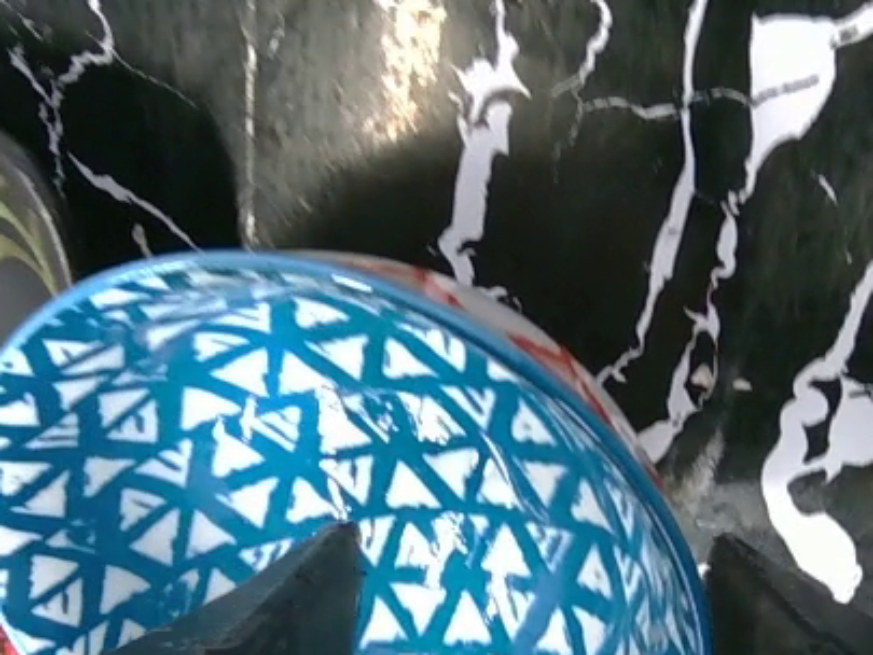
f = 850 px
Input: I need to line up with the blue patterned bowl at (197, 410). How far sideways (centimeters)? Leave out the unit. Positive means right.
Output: -5.8
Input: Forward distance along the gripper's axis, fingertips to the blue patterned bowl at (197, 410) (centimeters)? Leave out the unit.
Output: 2.0
